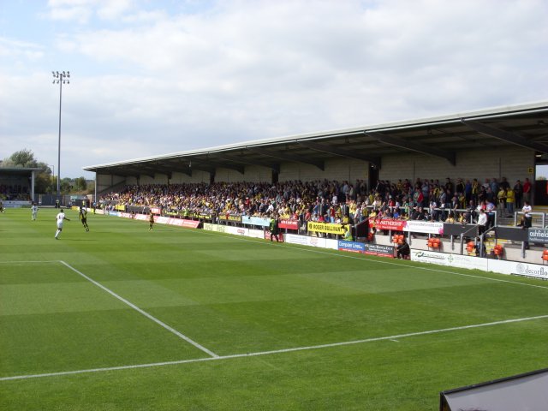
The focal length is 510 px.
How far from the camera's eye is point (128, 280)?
1848cm

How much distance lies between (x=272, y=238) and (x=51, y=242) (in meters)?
14.4

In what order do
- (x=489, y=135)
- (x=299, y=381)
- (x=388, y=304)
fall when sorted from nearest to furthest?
(x=299, y=381) < (x=388, y=304) < (x=489, y=135)

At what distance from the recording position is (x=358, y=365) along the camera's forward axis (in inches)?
372

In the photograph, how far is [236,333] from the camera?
1166 centimetres

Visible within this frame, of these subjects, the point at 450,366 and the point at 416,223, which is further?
the point at 416,223

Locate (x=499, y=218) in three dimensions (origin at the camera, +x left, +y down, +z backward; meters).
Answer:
(-12.03, 0.71, -27.44)

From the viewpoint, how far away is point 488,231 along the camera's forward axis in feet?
84.4

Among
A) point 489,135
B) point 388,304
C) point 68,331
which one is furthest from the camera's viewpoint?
point 489,135

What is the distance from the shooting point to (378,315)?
13.8 m

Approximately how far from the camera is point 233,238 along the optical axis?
37656 mm

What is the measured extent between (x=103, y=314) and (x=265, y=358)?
212 inches

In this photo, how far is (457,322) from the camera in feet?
43.6

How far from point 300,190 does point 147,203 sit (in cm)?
3225

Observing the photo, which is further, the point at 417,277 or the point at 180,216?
the point at 180,216

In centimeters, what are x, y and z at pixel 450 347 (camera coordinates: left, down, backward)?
(-373, 299, -1086)

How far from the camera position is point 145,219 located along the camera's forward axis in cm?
5991

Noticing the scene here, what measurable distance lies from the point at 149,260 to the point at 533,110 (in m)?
18.0

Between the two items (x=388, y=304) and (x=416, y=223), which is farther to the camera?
(x=416, y=223)

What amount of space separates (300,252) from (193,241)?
7.95 m

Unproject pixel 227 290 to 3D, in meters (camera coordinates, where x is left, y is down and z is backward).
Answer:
(1.53, 2.80, -16.89)

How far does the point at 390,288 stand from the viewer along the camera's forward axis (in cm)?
1820

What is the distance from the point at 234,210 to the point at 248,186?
574cm
